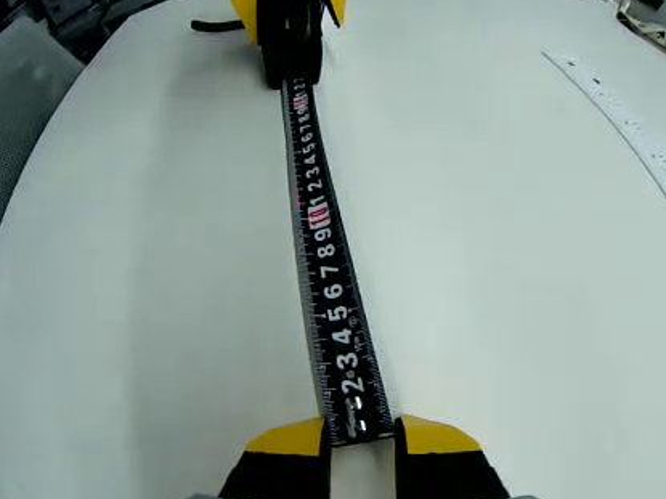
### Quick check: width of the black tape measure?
0.023 m.

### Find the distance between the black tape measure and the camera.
0.113 m.

